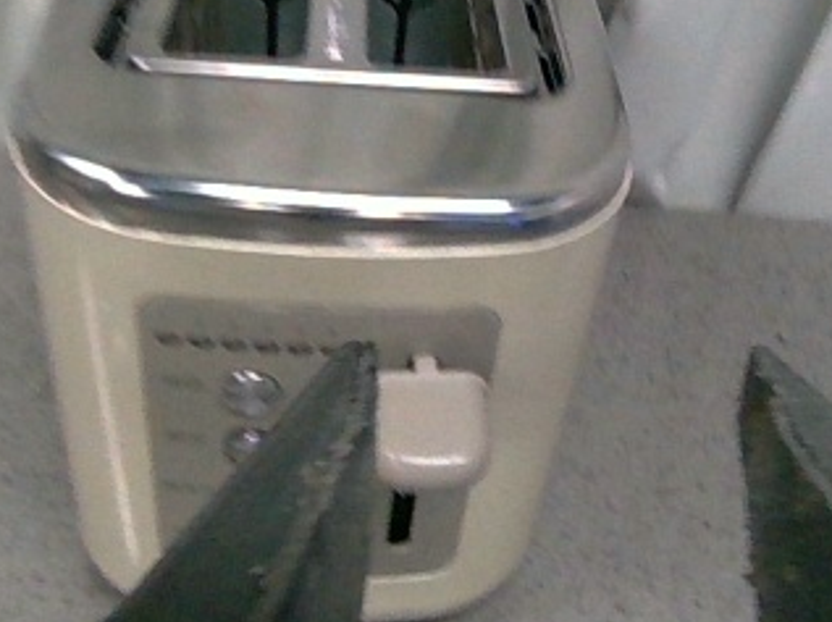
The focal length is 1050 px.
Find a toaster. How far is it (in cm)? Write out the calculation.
Pixel: (316, 116)
Endpoints: (21, 179), (604, 254)
Apparent span = sqrt((604 - 21)^2 + (254 - 179)^2) = 588 px
Real span ≈ 13.4 cm
Depth = focal length * real span / apparent span = 1050 * 13.4 / 588 = 23.9 cm
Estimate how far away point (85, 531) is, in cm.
31.1
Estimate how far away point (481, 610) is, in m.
0.35
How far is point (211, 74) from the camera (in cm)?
24.8
